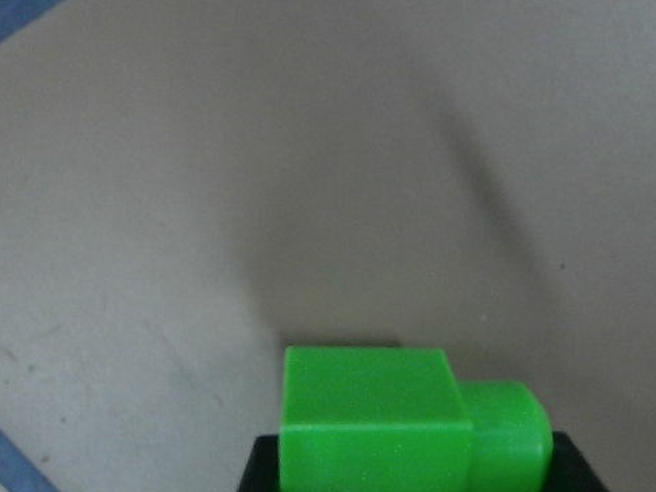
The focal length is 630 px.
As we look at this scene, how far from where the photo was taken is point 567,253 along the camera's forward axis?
0.504ft

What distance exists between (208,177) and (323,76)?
0.034 m

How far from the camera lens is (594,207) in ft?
0.493

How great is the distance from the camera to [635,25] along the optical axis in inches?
5.41

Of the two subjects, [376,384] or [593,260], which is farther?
[593,260]

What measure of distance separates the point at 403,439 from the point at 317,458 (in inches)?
0.64

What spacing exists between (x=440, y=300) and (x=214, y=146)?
0.066 metres

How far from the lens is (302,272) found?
0.151 metres

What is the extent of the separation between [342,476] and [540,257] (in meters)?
0.073

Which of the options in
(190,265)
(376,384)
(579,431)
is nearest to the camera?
(376,384)

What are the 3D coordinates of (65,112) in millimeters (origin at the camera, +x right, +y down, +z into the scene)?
(-56, -28, 137)

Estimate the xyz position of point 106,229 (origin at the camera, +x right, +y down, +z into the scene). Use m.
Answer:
(-0.050, -0.004, 0.145)

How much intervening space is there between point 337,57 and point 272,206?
0.036 meters

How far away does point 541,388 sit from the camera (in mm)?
165

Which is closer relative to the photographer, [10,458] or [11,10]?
[11,10]

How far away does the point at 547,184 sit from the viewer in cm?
14.8

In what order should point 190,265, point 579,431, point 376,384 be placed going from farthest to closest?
1. point 579,431
2. point 190,265
3. point 376,384

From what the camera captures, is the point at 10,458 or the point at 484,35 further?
the point at 10,458

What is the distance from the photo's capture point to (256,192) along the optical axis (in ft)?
0.474

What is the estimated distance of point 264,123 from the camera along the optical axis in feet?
0.458

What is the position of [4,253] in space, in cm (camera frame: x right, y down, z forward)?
(-7.2, 0.2, 14.5)

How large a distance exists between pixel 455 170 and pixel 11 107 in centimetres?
9.7

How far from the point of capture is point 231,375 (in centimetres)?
15.8
